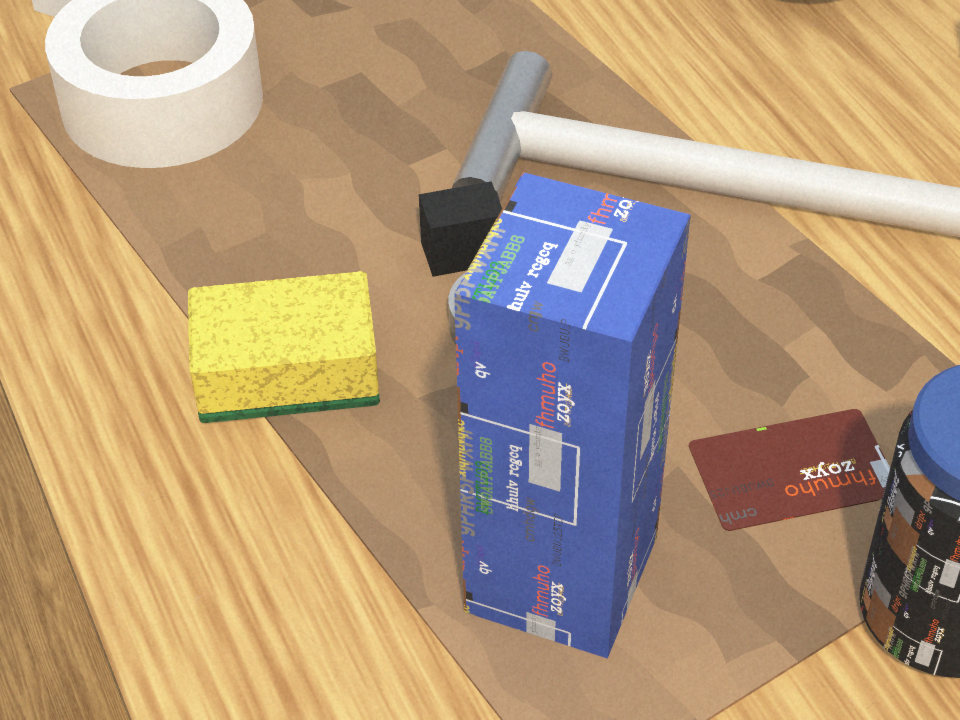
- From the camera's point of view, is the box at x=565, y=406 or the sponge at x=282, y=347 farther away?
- The sponge.
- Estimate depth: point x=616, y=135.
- 937 mm.
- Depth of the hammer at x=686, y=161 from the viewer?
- 927 mm.
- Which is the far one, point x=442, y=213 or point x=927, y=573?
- Point x=442, y=213.
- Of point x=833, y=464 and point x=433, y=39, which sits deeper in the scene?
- Point x=433, y=39.
